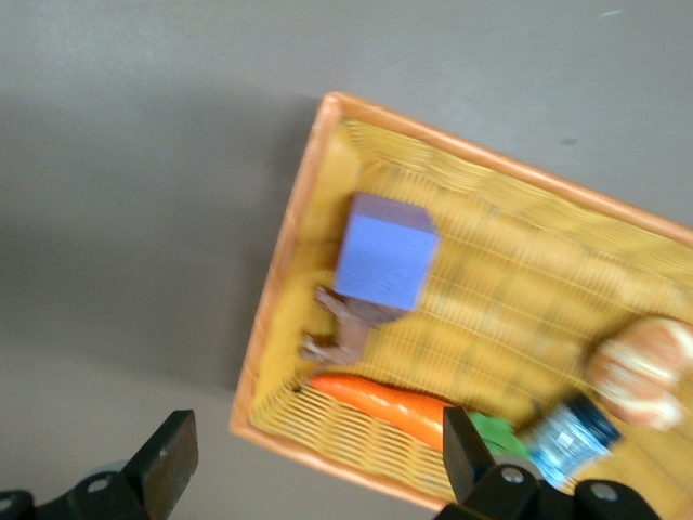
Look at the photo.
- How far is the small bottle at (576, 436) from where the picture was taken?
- 34.8 cm
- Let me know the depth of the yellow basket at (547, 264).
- 34.6 cm
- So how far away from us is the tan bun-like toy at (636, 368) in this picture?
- 32.4 cm
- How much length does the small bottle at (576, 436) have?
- 7.0 cm
